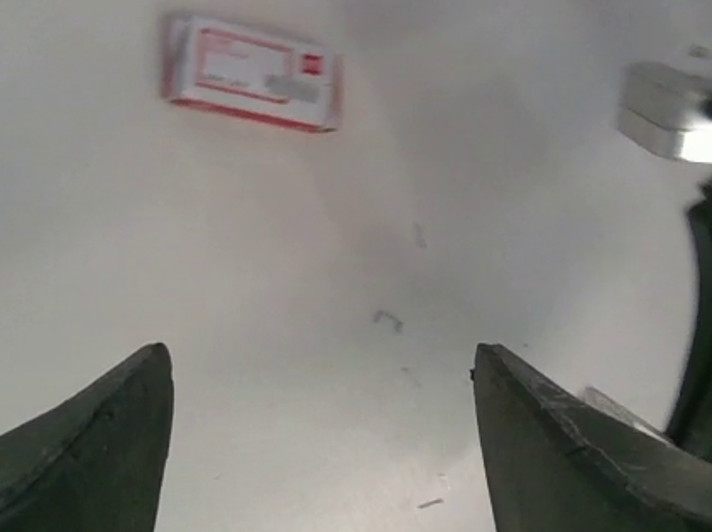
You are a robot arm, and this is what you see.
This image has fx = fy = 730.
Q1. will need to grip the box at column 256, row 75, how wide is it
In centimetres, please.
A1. 4.2 centimetres

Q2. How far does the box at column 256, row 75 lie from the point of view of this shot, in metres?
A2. 0.325 metres

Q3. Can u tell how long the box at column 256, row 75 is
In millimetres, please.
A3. 83 millimetres

